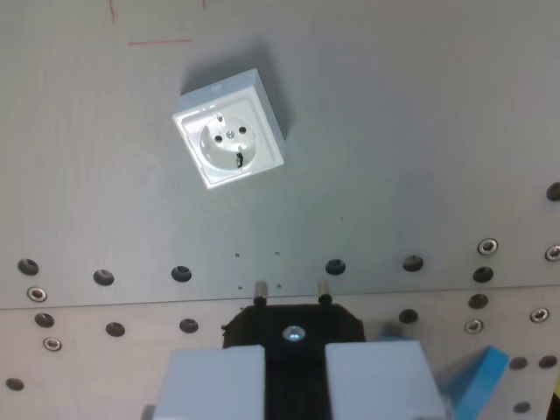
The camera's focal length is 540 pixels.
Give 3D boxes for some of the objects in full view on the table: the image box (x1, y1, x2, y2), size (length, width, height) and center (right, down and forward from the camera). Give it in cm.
- white power socket: [173, 69, 284, 188]; [6.3, 6.2, 5.1]; [-3.4, -6.2, 39.2] cm

